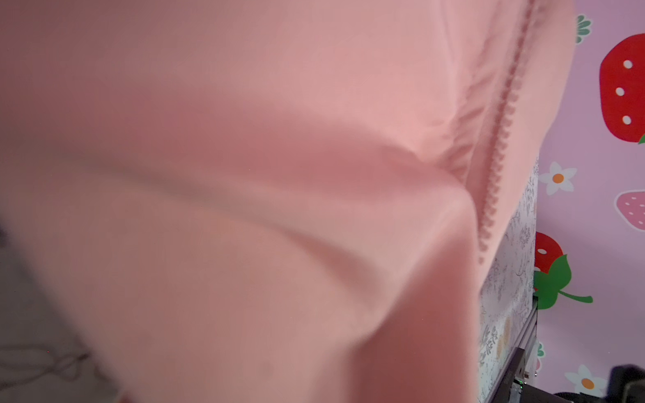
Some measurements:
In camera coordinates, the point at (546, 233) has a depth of 55.3 centimetres.
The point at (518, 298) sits 41.2 centimetres from the camera.
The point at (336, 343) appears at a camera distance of 9.4 centimetres.
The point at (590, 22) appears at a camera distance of 50.5 centimetres.
